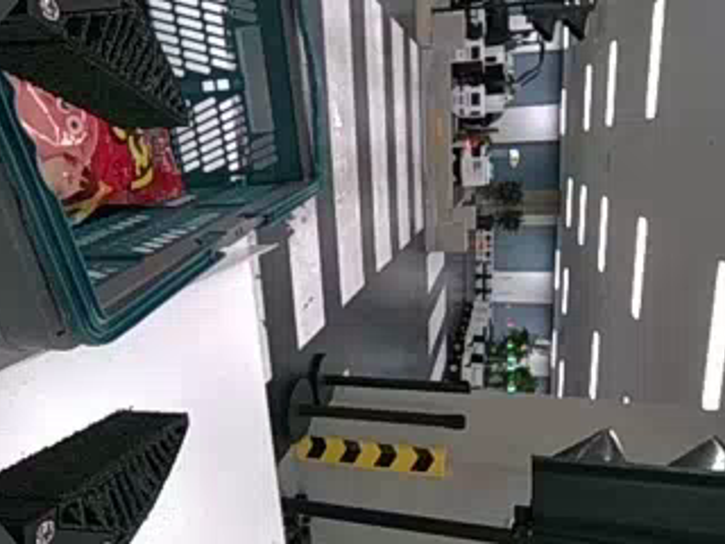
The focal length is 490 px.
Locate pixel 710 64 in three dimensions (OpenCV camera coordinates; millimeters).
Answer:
(2868, -1712, 3945)

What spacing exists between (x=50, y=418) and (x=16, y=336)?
8.25 inches

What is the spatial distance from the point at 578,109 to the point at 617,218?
459.1cm

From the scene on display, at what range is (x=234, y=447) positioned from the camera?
0.61m

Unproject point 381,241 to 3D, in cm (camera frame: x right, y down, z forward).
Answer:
(17.3, -26.9, 431.8)

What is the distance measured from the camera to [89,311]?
19.7 cm

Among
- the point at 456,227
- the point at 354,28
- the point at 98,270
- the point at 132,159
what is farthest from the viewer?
the point at 456,227

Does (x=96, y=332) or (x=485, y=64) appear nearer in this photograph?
(x=96, y=332)

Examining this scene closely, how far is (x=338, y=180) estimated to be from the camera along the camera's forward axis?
3210mm

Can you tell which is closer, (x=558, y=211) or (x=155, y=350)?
(x=155, y=350)

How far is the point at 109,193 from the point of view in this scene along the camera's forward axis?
0.34 m

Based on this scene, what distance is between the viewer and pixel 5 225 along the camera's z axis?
17.9 centimetres

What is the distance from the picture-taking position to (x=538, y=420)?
273.1 centimetres

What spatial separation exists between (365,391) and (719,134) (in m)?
3.38

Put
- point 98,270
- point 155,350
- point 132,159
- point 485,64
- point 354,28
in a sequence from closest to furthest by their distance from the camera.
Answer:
1. point 98,270
2. point 132,159
3. point 155,350
4. point 354,28
5. point 485,64

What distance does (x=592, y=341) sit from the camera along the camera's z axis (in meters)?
8.60

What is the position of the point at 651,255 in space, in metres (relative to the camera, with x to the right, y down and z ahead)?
(3.295, -0.194, 5.503)

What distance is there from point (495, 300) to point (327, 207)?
11.29 meters

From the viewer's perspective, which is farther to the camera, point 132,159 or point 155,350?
point 155,350

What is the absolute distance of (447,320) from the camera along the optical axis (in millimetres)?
9372

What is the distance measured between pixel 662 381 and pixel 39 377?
582.9 centimetres

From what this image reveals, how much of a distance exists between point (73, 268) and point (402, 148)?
5.08m

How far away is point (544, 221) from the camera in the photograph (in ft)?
42.17
